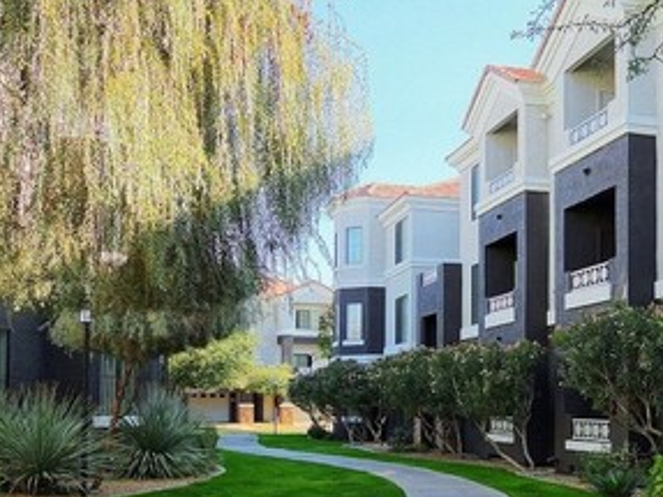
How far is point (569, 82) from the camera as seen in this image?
25.2 m

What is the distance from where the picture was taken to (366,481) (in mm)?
21668

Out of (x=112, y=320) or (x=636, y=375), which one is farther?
(x=112, y=320)

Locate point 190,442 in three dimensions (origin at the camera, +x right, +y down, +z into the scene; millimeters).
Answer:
(-2807, 3920, 23366)

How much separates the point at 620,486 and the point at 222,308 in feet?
26.3

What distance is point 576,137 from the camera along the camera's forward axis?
24.0 metres

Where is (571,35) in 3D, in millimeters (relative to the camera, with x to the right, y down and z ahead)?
(5182, -4595, 24421)

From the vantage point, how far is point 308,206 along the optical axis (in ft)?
40.6

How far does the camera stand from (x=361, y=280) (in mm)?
46509

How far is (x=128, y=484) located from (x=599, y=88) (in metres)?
13.0

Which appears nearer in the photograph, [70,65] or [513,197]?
[70,65]

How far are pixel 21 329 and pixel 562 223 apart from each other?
13.0 m

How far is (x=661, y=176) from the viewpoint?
21073 millimetres

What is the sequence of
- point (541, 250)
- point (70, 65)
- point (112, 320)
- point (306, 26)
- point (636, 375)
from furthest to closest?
point (541, 250)
point (112, 320)
point (636, 375)
point (306, 26)
point (70, 65)

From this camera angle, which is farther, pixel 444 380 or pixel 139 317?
pixel 444 380

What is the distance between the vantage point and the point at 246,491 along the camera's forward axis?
1944 cm

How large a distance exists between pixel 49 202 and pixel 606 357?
1163cm

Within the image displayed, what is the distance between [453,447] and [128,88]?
2472 centimetres

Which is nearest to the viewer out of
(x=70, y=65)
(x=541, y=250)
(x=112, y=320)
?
(x=70, y=65)

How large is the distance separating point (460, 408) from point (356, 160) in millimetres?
14991

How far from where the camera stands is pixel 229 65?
9.66 m

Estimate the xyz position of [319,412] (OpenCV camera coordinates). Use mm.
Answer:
(-432, 6465, 45079)

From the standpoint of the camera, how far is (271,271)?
47.7 ft
